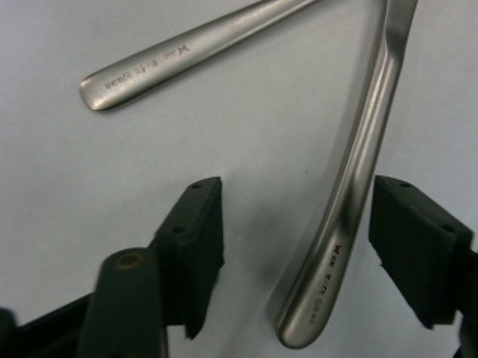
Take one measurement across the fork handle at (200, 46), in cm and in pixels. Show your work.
Actual size ≈ 1.1 cm
Edge pixels: (192, 30), (206, 58)
Apparent size = √((206 − 192)² + (58 − 30)²) = 31 px
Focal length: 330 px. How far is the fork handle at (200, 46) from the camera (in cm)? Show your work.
Distance from the camera = focal length × actual size ÷ apparent size = 330 × 1.1 ÷ 31 = 11.7 cm
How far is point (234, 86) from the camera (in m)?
0.11
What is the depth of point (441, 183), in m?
0.12
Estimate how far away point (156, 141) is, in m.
0.11
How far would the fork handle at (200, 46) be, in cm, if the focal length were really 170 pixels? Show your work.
Distance from the camera = focal length × actual size ÷ apparent size = 170 × 1.1 ÷ 31 = 6.0 cm
